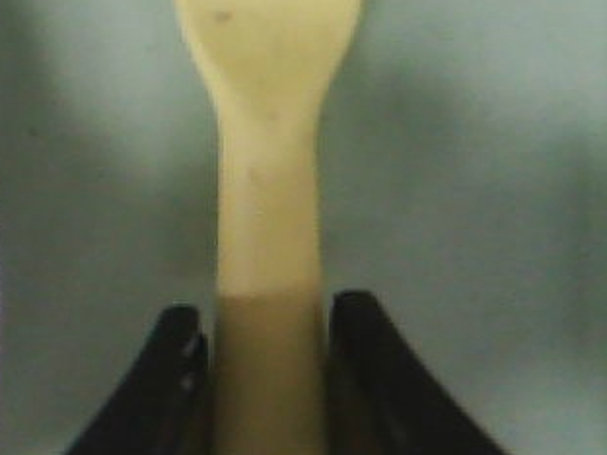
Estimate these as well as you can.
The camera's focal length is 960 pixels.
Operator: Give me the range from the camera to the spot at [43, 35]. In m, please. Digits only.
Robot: 0.131
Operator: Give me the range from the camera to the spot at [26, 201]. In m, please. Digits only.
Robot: 0.135
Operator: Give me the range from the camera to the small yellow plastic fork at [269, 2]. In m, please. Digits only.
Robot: 0.118
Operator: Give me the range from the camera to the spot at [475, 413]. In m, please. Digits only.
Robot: 0.153
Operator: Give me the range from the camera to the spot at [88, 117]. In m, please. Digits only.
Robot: 0.134
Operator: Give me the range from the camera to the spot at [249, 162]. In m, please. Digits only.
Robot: 0.117
